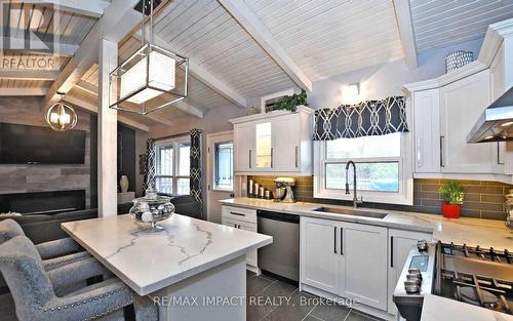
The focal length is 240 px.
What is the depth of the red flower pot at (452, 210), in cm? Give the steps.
Edge pixels: (442, 209), (460, 209)
Actual size ≈ 16.9 cm
Size in pixels = 460 − 442 = 18 px
Distance = focal length × actual size / size in pixels = 240 × 16.9 / 18 = 225.3 cm
